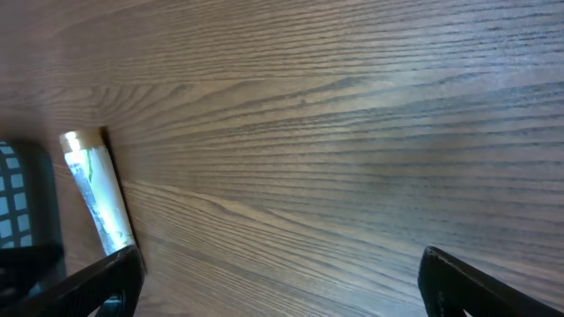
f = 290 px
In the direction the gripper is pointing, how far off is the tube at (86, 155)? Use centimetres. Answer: 25.5 centimetres.
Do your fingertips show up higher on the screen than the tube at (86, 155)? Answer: No.
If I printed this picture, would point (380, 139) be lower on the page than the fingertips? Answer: No.
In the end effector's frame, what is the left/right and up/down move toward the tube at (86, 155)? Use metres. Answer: Left 0.246 metres, down 0.077 metres.
